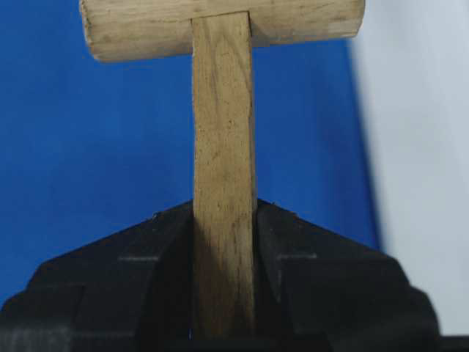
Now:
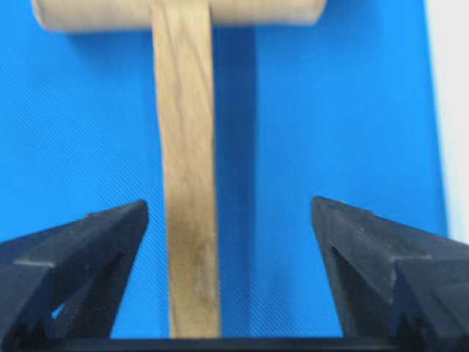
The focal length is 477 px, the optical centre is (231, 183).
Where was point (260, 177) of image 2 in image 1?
hidden
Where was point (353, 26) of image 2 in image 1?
hidden
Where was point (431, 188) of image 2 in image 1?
[350, 123]
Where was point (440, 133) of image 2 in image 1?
[354, 89]
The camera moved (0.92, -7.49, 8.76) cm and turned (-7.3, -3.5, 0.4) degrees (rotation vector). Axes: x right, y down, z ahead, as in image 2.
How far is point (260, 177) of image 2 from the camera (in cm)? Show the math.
Same point in image 1: hidden, so can't triangulate
Depth ≈ 19.1 cm
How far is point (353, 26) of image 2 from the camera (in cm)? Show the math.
Same point in image 1: hidden, so can't triangulate
Depth ≈ 19.7 cm
